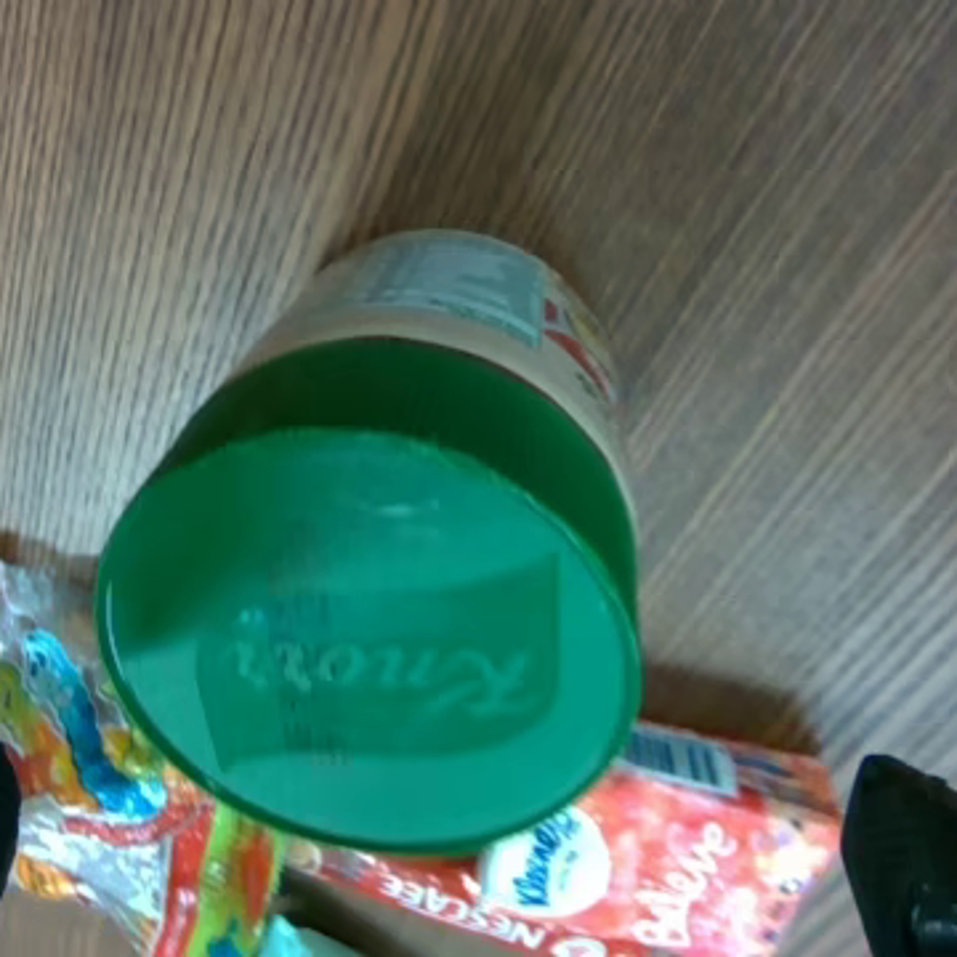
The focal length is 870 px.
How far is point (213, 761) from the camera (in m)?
0.109
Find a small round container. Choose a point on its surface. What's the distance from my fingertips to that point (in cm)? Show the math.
Where the fingertips would meet: at (429, 792), depth: about 9.5 cm
Small round container: at (365, 586), depth: about 9.4 cm
Ahead = object depth - fingertip depth = 9.4 - 9.5 = -0.1 cm
Right of the fingertips: about -0.7 cm
Down from the fingertips: about -2.3 cm
Straight-line distance = sqrt(ahead^2 + right^2 + down^2) = sqrt((-0.1)^2 + (-0.7)^2 + (-2.3)^2) = 2.4 cm
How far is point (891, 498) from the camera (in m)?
0.172
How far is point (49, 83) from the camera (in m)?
0.156
